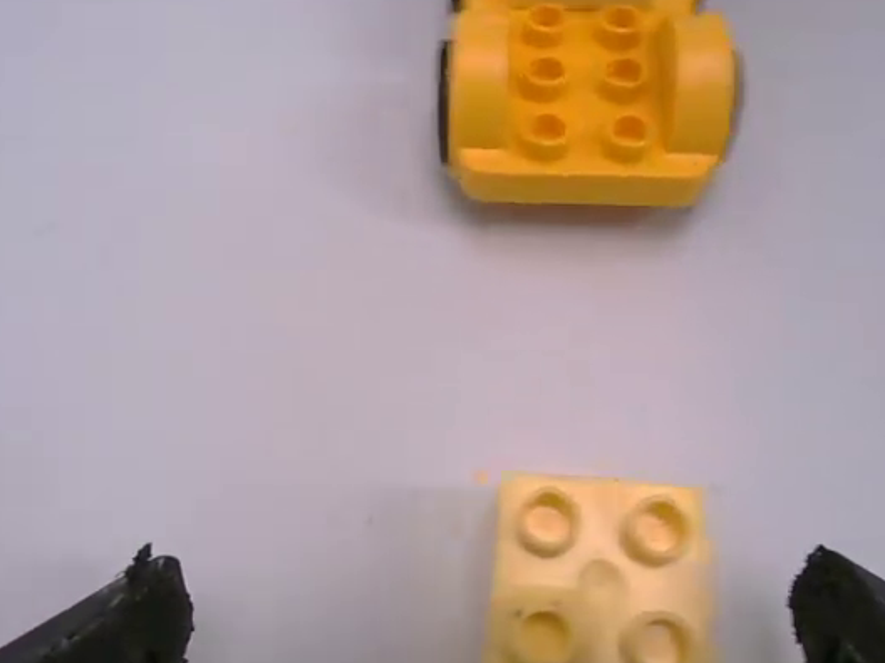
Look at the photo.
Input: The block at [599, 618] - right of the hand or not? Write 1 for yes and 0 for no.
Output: 1
